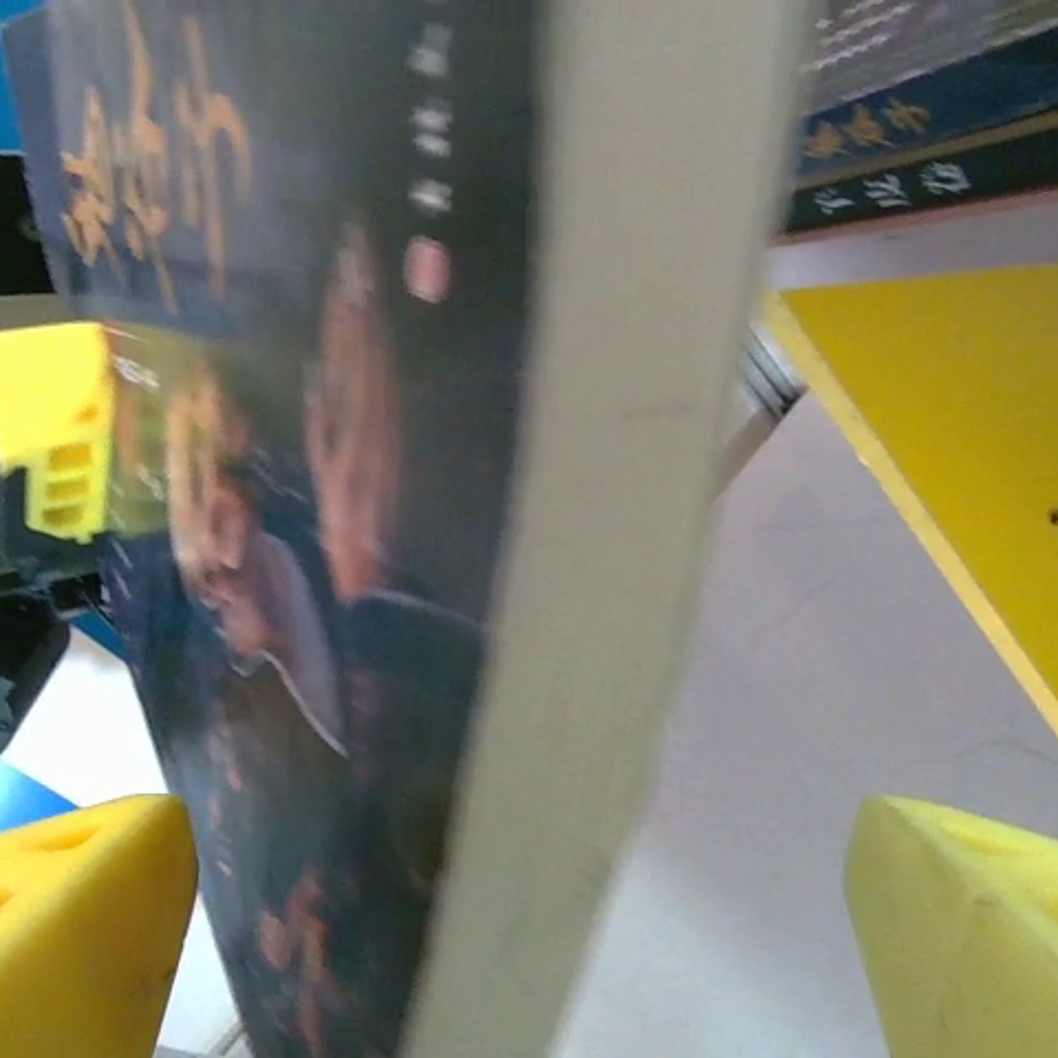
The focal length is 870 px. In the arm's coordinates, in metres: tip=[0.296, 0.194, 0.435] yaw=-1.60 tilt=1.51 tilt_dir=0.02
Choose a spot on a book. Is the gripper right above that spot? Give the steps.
Book: at (426, 552)
Going straight down, the gripper lands at: (521, 838)
Error right in the image ≈ 0.020 m (measured in the arm's xy plane; from this camera angle, the point appears left of the landing spot)
Error up in the image ≈ -0.006 m (measured in the arm's xy plane; from this camera angle, the point appears above the landing spot)
Image right, in the arm's axes = (cos(yaw), sin(yaw)) = (cos(-1.60), sin(-1.60)) = (-0.029, -1.000)
Image up, in the arm's axes = (-sin(yaw), cos(yaw)) = (1.000, -0.029)
Move = error right * image right + error up * image up = 0.020 * (-0.029, -1.000) + (-0.006) * (1.000, -0.029) = (-0.007, -0.020) m
Target = tip + move = (0.296, 0.194) + (-0.007, -0.020) = (0.289, 0.174) m
Length of the move = sqrt((-0.007)^2 + (-0.020)^2) = 0.021 m
Lined up (within 0.02 m)? 0.021 >= 0.02, so no
